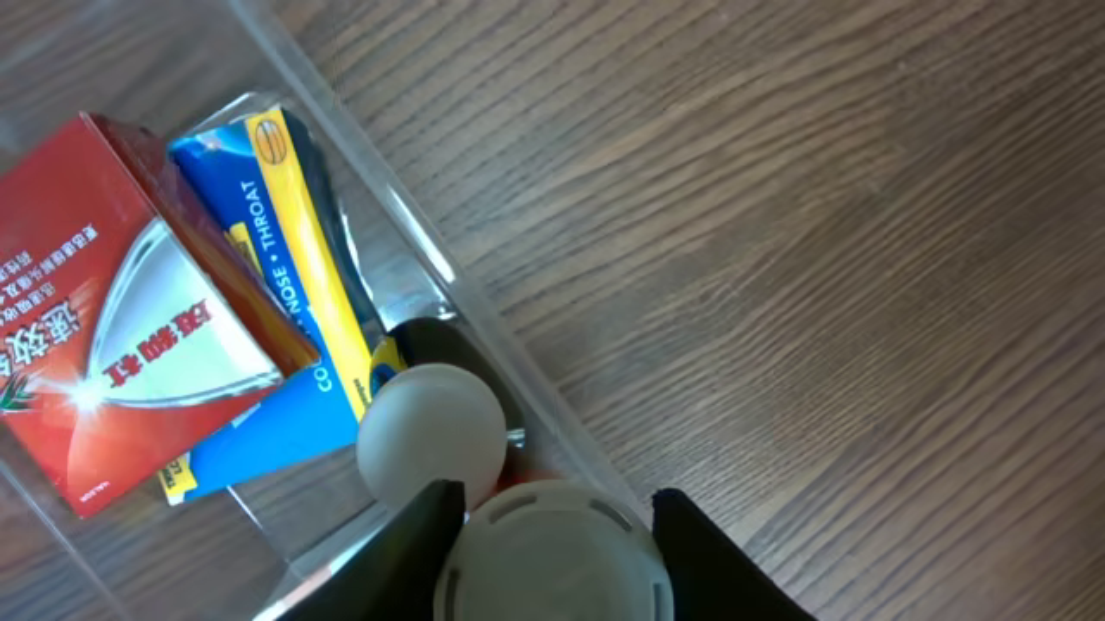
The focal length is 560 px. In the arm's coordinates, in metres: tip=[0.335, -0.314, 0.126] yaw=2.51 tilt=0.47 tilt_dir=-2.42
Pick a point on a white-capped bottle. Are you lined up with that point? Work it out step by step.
White-capped bottle: at (543, 535)
Where the gripper would land: (549, 510)
Gap right in the image ≈ -0.003 m
Gap up in the image ≈ 0.005 m, ignoring height (the point only appears below the landing spot because of the viewpoint)
Image right, in the arm's axes = (cos(yaw), sin(yaw)) = (cos(2.51), sin(2.51)) = (-0.807, 0.590)
Image up, in the arm's axes = (-sin(yaw), cos(yaw)) = (-0.590, -0.807)
Move = gap right * image right + gap up * image up = -0.003 * (-0.807, 0.590) + 0.005 * (-0.590, -0.807) = (-0.001, -0.006) m
New position = tip + move = (0.335, -0.314) + (-0.001, -0.006) = (0.334, -0.320) m
Length of the move = sqrt((-0.001)^2 + (-0.006)^2) = 0.006 m
Lined up (within 0.02 m)? 0.006 < 0.02, so yes
